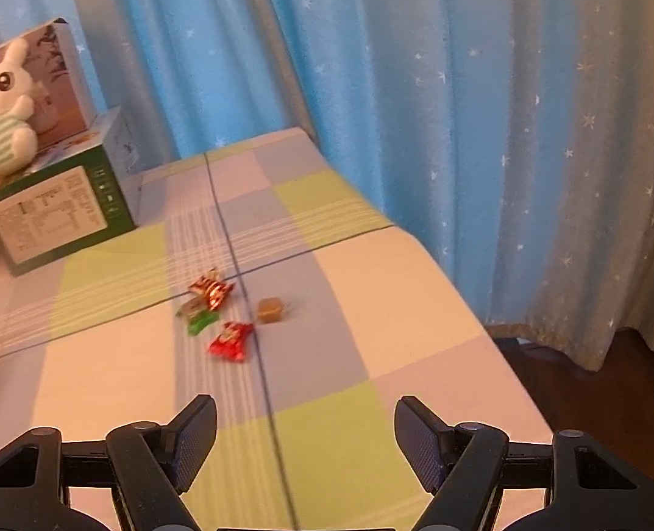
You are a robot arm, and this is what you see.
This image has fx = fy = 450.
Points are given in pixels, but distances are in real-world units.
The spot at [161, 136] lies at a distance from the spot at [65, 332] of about 0.469 meters.
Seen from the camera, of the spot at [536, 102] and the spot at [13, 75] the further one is the spot at [536, 102].
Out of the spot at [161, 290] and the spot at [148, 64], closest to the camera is the spot at [161, 290].
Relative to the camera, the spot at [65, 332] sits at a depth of 0.417 meters.
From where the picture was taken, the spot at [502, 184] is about 0.942 meters away.
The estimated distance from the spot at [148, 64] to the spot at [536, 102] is 0.736 meters.
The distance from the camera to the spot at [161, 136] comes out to 0.772 meters.
